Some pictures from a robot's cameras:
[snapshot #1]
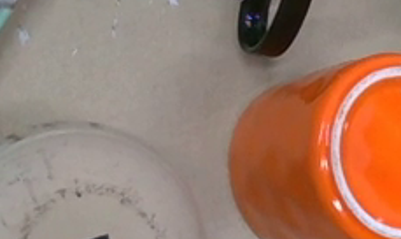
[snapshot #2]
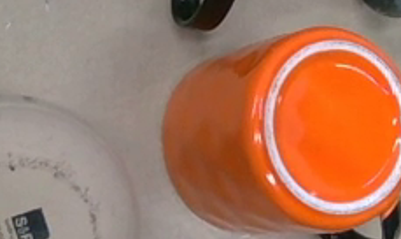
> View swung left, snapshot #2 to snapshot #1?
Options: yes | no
yes
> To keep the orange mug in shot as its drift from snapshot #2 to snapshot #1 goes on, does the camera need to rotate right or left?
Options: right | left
right
